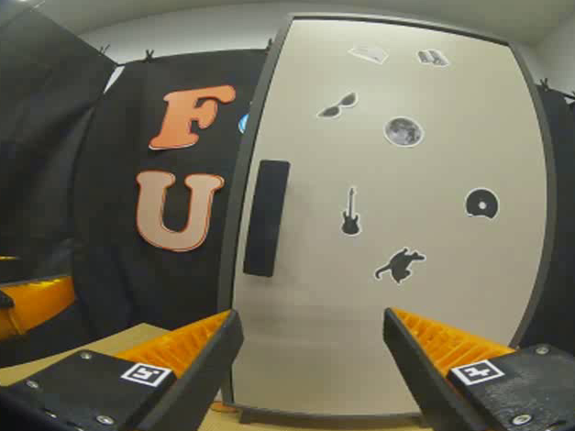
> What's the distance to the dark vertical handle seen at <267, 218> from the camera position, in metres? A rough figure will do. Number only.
0.31
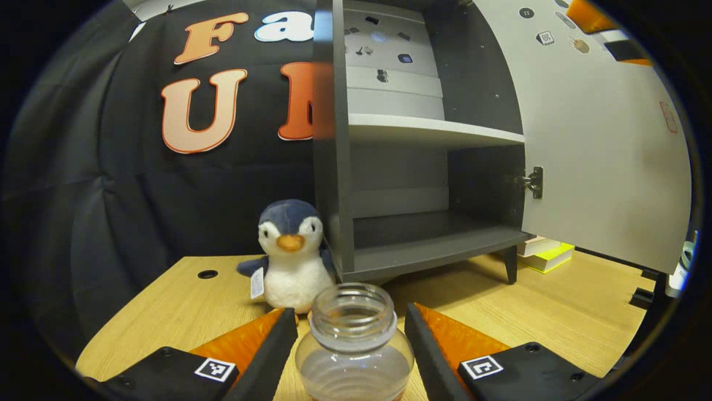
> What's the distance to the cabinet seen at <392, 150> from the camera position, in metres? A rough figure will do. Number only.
0.56
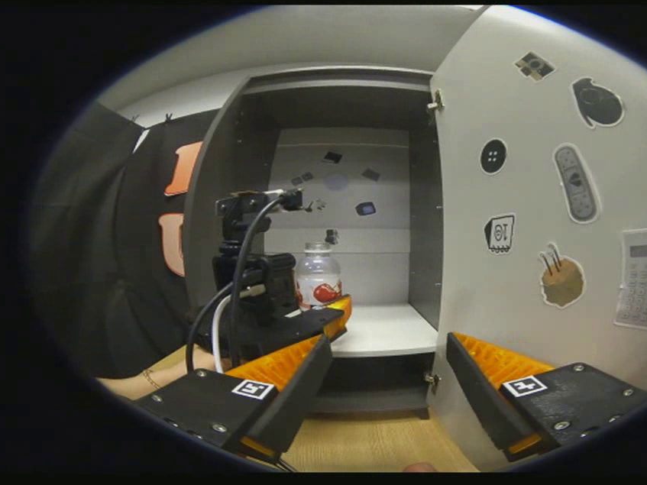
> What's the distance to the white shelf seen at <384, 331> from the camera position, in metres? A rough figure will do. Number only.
0.44
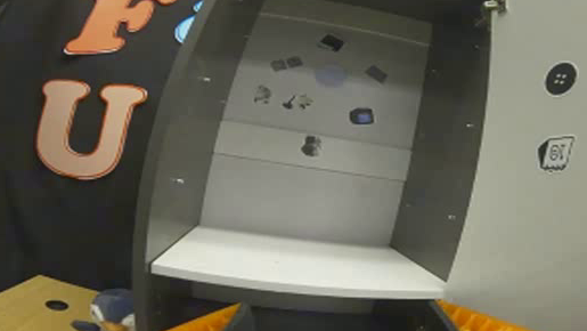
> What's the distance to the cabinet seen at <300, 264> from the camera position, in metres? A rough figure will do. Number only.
0.53
